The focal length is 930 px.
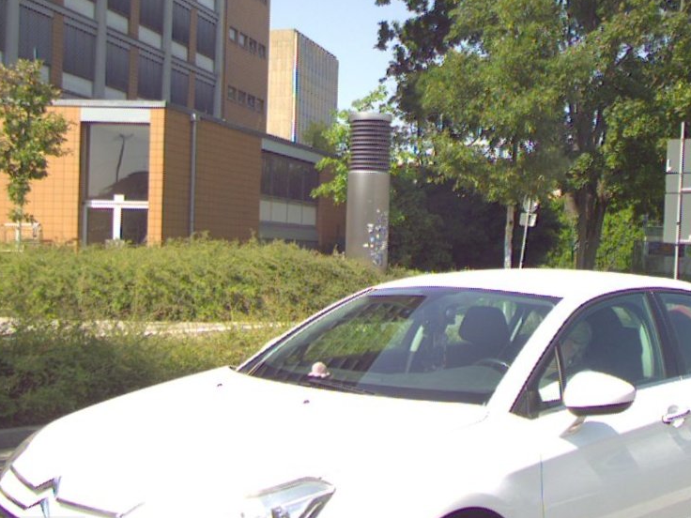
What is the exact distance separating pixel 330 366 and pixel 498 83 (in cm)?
965

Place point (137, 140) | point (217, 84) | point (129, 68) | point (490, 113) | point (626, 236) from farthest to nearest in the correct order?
point (626, 236)
point (217, 84)
point (129, 68)
point (137, 140)
point (490, 113)

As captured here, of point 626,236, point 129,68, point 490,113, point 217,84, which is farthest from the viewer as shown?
point 626,236

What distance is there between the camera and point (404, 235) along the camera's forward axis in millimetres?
40415

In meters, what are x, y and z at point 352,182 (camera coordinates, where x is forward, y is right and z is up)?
(20.46, 0.13, 1.60)

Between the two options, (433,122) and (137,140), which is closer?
(433,122)

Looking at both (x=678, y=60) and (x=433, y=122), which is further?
(x=678, y=60)

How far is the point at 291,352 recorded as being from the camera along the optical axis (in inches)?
178

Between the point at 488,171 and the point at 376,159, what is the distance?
700 centimetres

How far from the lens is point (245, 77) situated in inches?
2383

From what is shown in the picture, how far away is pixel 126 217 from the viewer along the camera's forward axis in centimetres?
2830

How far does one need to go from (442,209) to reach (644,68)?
15.2 m

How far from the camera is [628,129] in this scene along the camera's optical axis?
1186 inches

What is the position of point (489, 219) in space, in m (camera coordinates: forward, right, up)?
(45.90, 6.89, 1.85)

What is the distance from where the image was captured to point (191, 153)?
2631 cm

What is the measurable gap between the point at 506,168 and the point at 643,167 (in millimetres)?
20067

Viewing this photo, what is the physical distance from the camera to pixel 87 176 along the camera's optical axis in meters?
25.9

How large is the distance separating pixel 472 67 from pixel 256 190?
17709 mm

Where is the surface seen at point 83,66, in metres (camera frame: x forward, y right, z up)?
(42.35, -12.17, 8.57)

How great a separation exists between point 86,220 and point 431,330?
22063 mm

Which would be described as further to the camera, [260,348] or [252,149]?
[252,149]

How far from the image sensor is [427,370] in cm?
526

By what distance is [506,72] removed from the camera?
13848 mm
